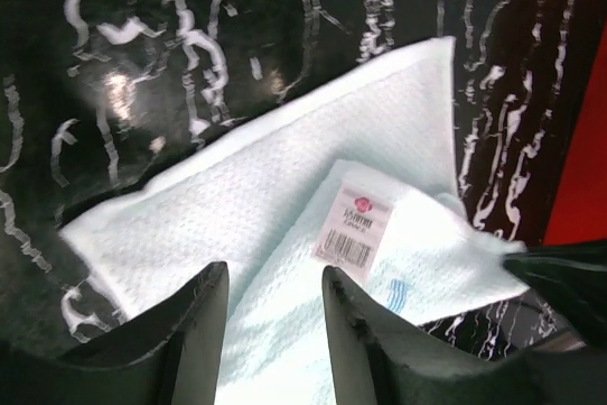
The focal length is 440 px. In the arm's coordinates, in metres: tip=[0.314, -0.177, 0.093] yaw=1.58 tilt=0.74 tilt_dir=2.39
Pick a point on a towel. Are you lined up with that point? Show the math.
Towel: pixel (257, 189)
Going straight down, the gripper lands at: (187, 207)
Error right in the picture ≈ 0.036 m
Error up in the picture ≈ 0.006 m
Picture right, in the arm's axes = (cos(yaw), sin(yaw)) = (cos(1.58), sin(1.58)) = (-0.009, 1.000)
Picture up, in the arm's axes = (-sin(yaw), cos(yaw)) = (-1.000, -0.009)
Move = error right * picture right + error up * picture up = 0.036 * (-0.009, 1.000) + 0.006 * (-1.000, -0.009) = (-0.006, 0.036) m
Target = tip + move = (0.314, -0.177) + (-0.006, 0.036) = (0.308, -0.141) m
Distance to move = sqrt((-0.006)^2 + 0.036^2) = 0.036 m
Lined up (within 0.02 m)? 0.036 >= 0.02, so no
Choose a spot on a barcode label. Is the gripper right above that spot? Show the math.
Barcode label: pixel (357, 227)
Going straight down, the gripper lands at: (187, 207)
Error right in the picture ≈ 0.087 m
Error up in the picture ≈ -0.018 m
Picture right, in the arm's axes = (cos(yaw), sin(yaw)) = (cos(1.58), sin(1.58)) = (-0.009, 1.000)
Picture up, in the arm's axes = (-sin(yaw), cos(yaw)) = (-1.000, -0.009)
Move = error right * picture right + error up * picture up = 0.087 * (-0.009, 1.000) + (-0.018) * (-1.000, -0.009) = (0.017, 0.087) m
Target = tip + move = (0.314, -0.177) + (0.017, 0.087) = (0.331, -0.090) m
Distance to move = sqrt(0.017^2 + 0.087^2) = 0.089 m
Lined up (within 0.02 m)? 0.089 >= 0.02, so no
